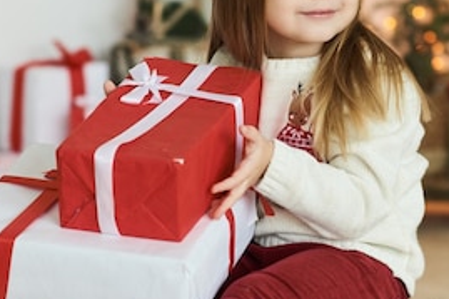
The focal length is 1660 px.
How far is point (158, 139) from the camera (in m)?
2.018
